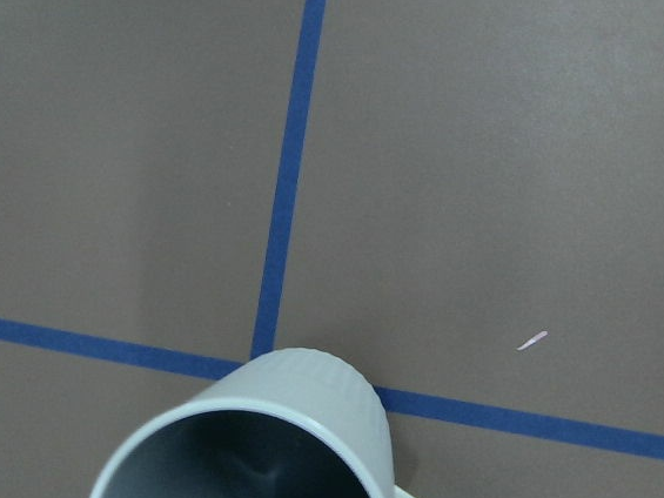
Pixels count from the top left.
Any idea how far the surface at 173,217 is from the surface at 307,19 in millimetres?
116 millimetres.
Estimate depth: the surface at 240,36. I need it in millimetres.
264 millimetres.
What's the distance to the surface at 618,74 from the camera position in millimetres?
246 millimetres.
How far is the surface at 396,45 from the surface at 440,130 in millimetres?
47 millimetres.
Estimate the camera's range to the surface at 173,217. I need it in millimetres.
260 millimetres.
